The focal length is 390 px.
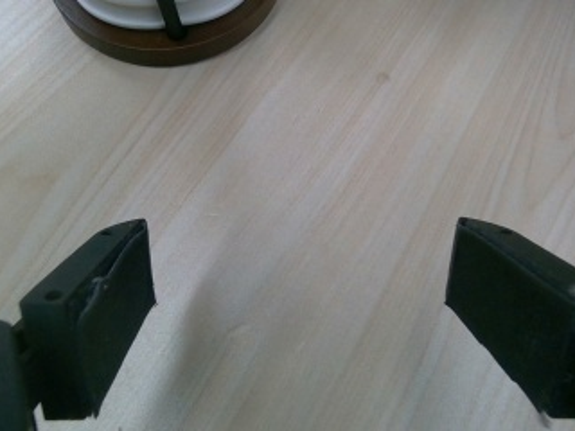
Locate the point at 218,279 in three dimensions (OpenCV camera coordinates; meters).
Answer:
(-0.026, 0.024, 0.144)

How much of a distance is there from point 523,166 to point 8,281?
0.211 meters

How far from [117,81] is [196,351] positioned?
0.388 ft

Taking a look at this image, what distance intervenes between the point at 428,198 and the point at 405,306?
45 mm

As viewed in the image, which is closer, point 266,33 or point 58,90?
point 58,90

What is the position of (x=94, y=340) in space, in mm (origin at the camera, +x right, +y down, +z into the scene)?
(-35, 23, 68)

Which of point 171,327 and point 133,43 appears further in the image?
point 133,43

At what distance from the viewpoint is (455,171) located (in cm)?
16.8

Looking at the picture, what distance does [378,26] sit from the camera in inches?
7.46

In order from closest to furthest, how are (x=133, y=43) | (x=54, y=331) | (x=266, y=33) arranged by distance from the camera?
1. (x=54, y=331)
2. (x=133, y=43)
3. (x=266, y=33)

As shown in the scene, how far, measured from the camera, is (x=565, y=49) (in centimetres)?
19.6

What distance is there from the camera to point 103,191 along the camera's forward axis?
15.0cm

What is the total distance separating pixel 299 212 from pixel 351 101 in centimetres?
5.8

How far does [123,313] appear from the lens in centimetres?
8.0

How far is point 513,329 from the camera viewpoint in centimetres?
6.4

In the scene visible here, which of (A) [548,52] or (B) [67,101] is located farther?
(A) [548,52]

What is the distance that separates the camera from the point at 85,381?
0.214 feet

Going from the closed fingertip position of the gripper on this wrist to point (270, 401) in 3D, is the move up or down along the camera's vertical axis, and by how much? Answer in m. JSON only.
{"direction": "down", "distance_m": 0.056}

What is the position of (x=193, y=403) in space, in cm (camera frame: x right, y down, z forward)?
(-3.2, 6.4, 13.1)

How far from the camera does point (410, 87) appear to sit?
0.180 m

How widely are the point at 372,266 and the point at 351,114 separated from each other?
0.067 meters

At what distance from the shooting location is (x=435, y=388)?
0.140m

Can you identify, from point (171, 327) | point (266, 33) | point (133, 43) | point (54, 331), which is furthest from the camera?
point (266, 33)

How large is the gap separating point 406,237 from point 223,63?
0.359 ft

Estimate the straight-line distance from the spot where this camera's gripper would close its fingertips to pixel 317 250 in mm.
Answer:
39

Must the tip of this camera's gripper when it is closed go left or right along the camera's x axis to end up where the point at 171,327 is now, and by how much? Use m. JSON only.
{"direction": "left", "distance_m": 0.044}

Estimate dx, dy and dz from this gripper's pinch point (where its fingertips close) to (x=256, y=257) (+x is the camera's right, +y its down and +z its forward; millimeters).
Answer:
(-14, 9, 34)
